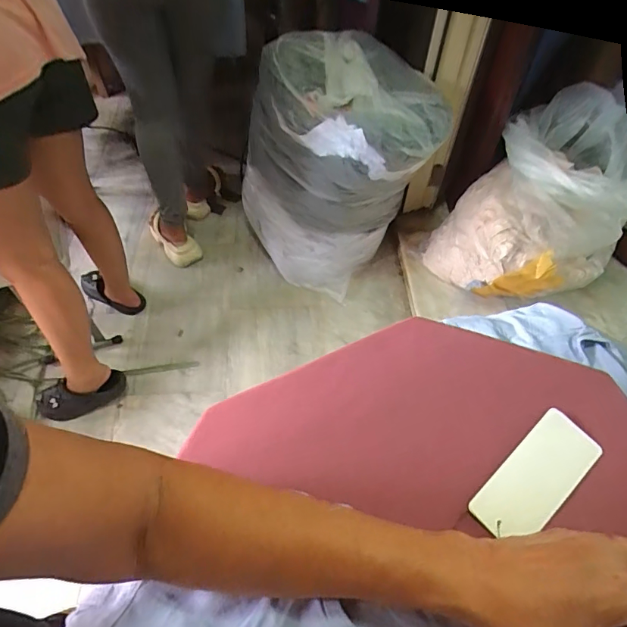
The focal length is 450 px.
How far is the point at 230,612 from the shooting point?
11.94 inches

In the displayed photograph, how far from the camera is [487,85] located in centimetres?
141.3

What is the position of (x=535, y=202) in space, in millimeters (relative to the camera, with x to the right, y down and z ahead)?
(603, -301, 1223)

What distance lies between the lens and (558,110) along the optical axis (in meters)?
1.353

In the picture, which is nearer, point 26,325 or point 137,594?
point 137,594

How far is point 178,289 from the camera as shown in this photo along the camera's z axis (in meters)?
1.518

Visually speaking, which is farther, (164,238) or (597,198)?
(164,238)

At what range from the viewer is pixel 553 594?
257 mm

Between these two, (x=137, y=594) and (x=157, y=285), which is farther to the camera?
(x=157, y=285)

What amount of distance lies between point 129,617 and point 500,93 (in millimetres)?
1557

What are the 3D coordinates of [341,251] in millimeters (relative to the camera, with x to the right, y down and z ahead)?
(91, -206, 1484)

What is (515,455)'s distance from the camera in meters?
0.361

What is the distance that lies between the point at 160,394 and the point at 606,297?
1.482m

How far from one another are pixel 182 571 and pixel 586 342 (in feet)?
2.066

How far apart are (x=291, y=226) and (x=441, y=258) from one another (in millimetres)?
515

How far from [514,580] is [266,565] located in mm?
148

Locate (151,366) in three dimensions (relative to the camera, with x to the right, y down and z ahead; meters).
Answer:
(-0.483, 0.157, 1.347)

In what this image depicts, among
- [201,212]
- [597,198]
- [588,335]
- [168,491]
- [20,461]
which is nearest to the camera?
[20,461]

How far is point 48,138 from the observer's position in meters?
0.987

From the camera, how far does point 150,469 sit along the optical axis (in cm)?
29.0

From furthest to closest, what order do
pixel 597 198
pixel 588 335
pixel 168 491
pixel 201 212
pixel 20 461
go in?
pixel 201 212 > pixel 597 198 > pixel 588 335 > pixel 168 491 > pixel 20 461

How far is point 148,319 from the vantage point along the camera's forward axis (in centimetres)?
144.7

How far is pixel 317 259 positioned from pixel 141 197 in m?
0.761
